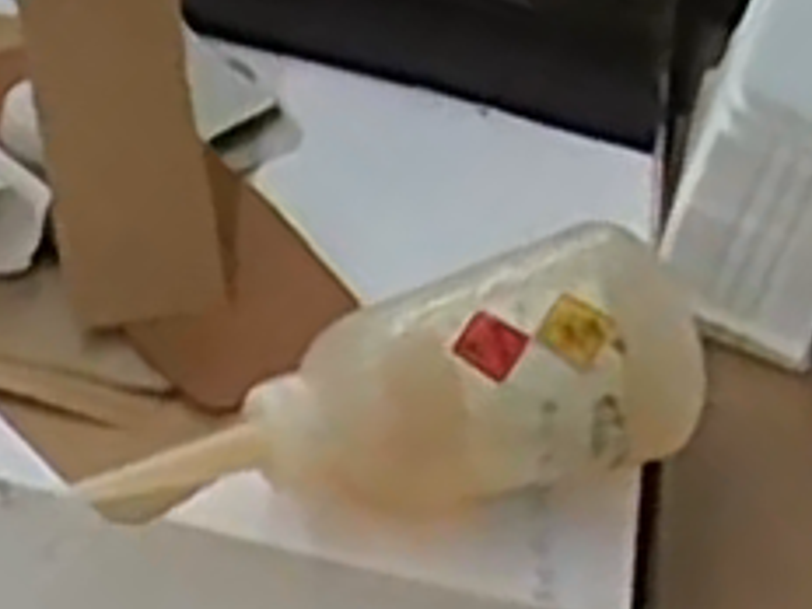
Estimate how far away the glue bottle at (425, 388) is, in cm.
55.0
